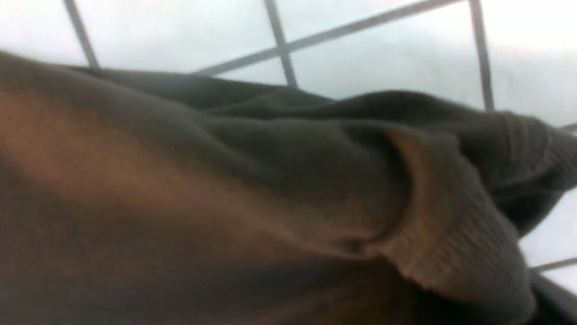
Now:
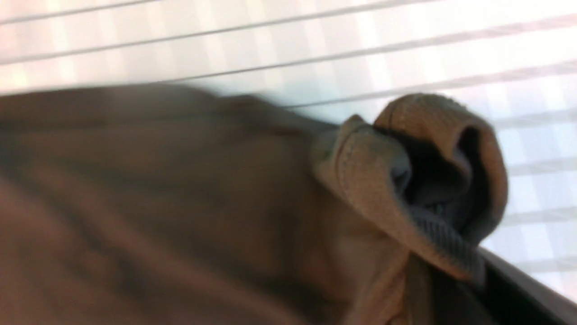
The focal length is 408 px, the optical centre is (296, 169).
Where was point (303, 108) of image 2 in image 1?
out of view
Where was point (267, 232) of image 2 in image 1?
out of view
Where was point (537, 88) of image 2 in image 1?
out of view
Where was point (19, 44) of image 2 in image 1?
out of view
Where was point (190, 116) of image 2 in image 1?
out of view
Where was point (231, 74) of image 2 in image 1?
out of view
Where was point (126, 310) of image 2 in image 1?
out of view
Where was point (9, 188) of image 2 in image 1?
out of view
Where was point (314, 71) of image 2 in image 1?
out of view
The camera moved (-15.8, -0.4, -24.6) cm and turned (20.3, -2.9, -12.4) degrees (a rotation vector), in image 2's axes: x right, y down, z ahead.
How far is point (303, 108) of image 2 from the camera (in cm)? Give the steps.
Same point in image 1: out of view, so can't triangulate
Depth by eye ≈ 36.5 cm
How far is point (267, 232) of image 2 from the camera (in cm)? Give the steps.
Same point in image 1: out of view, so can't triangulate
Depth by eye ≈ 34.5 cm
